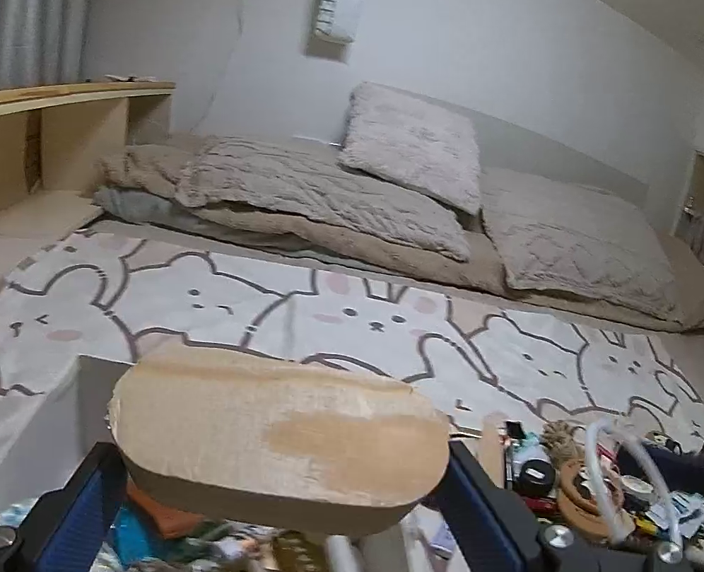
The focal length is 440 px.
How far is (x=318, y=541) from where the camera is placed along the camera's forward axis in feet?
0.951

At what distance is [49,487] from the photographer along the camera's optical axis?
9.77 inches

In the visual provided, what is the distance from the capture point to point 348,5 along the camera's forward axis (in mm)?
1019

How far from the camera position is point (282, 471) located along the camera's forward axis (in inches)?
3.48

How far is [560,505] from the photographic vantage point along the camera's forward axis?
39.4 centimetres

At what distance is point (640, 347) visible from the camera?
0.908 m

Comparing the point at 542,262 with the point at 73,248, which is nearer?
the point at 73,248

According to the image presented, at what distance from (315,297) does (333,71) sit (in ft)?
2.581

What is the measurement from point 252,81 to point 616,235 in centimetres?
116.2

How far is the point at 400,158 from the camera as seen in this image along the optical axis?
104.8cm

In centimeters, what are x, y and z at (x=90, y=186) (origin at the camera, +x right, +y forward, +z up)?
(-62.4, 90.4, 26.2)

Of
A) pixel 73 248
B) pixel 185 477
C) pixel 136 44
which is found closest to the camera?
pixel 185 477

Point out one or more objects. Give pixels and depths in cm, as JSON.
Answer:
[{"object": "brass padlock", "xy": [307, 560], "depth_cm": 26.6}, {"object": "oval wooden block", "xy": [280, 439], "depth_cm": 9.4}]

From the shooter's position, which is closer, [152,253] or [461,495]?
[461,495]

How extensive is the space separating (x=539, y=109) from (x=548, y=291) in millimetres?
655

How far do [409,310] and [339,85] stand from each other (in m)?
0.777

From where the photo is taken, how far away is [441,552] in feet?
1.140

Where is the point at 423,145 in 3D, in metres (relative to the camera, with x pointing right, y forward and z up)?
(0.190, 1.067, 0.360)
